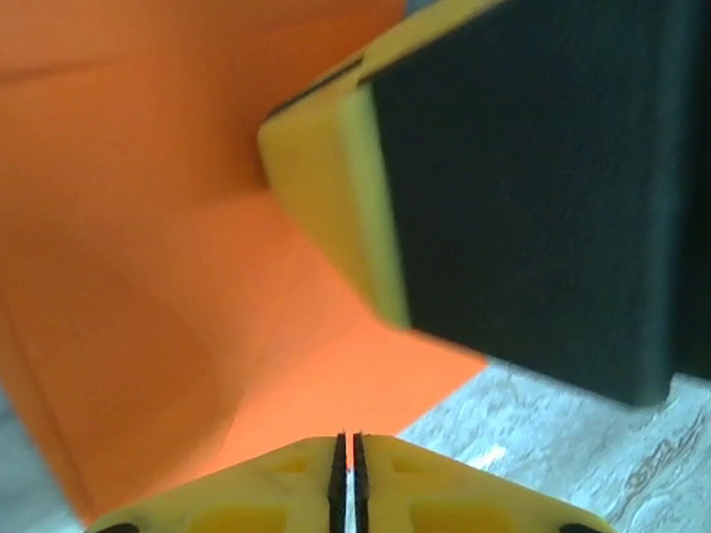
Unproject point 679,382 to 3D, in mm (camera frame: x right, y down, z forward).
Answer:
(116, 41, 212)

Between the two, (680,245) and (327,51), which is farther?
(327,51)

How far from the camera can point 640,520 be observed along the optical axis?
0.685ft

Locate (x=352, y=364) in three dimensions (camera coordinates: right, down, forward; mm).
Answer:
(-1, 21, 125)

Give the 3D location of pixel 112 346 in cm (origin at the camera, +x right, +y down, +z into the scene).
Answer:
(-4.0, 1.3, 9.6)

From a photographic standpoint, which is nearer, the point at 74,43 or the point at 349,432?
the point at 74,43

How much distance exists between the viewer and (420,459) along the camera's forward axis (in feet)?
0.26

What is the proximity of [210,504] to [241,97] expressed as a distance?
67mm

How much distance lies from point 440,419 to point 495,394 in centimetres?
1.9

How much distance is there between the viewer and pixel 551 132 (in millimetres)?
61

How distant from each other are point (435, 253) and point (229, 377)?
5.4cm

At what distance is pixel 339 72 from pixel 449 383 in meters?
0.08

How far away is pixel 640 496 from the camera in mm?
206

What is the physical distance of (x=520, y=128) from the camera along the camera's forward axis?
0.06m

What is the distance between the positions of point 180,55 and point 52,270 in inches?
1.60

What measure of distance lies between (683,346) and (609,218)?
22 millimetres

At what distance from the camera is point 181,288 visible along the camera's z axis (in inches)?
3.99

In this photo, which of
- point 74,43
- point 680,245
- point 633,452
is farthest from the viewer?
point 633,452

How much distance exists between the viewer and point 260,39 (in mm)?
103

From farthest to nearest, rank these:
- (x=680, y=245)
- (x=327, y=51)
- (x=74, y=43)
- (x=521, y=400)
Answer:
(x=521, y=400)
(x=327, y=51)
(x=74, y=43)
(x=680, y=245)

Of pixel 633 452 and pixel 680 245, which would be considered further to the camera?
pixel 633 452

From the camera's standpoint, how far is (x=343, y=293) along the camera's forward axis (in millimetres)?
121

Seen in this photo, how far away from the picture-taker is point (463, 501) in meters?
0.07
